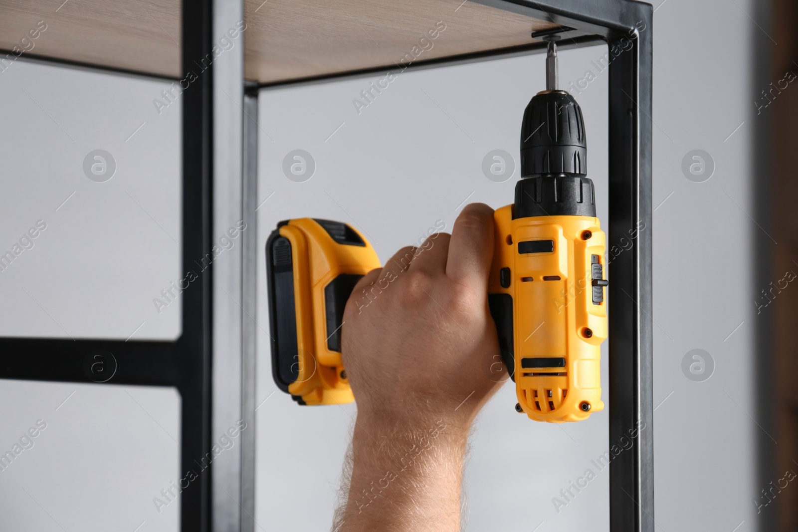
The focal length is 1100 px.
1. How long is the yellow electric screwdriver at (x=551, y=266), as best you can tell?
0.204 m.
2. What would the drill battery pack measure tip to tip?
0.121 m.
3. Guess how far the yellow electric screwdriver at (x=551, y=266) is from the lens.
0.586 m.
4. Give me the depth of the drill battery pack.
0.716 m.
